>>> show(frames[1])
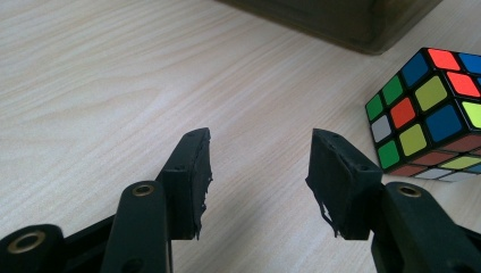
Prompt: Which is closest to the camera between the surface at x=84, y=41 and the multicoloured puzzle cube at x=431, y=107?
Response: The multicoloured puzzle cube at x=431, y=107 is nearer.

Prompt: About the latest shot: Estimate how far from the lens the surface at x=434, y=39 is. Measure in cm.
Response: It's about 24.7 cm away.

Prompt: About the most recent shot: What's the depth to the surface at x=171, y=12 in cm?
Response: About 19.8 cm from the camera.

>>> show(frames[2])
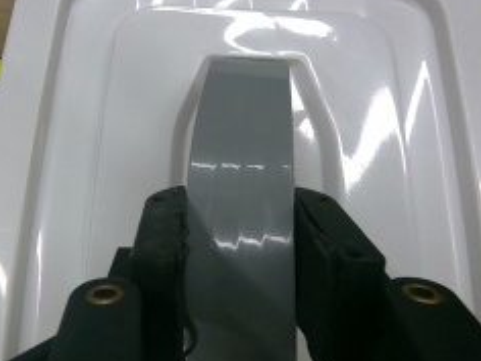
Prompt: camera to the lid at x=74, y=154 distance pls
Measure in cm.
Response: Somewhere near 13.4 cm.

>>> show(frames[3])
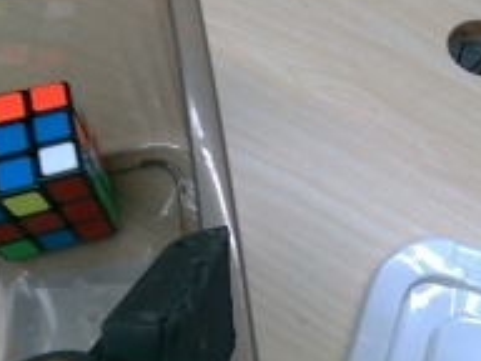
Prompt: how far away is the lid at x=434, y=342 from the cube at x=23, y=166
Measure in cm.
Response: 20.2 cm or so.

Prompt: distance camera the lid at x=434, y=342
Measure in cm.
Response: Around 24.9 cm.

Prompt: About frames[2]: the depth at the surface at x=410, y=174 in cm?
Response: Somewhere near 14.4 cm.

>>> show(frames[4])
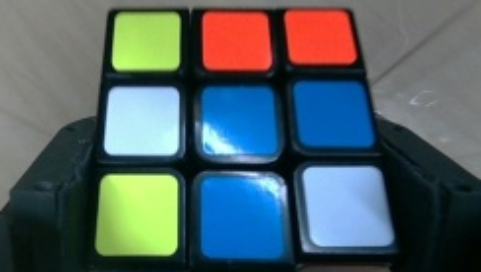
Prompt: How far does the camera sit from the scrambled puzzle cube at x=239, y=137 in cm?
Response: Depth: 8.3 cm.

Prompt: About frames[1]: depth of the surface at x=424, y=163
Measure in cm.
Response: The surface at x=424, y=163 sits about 14.4 cm away.

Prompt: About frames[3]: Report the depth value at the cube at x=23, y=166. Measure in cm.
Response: I'd say 25.3 cm.

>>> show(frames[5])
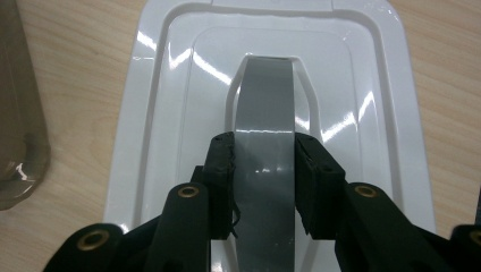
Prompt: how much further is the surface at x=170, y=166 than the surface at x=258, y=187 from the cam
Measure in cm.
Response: Roughly 5.9 cm farther from the camera.

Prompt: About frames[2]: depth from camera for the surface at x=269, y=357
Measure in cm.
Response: Roughly 8.4 cm.

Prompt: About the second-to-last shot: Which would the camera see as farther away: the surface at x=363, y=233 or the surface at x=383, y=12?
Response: Farther: the surface at x=383, y=12

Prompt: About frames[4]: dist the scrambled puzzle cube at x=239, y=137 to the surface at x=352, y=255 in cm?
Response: I get 2.8 cm.

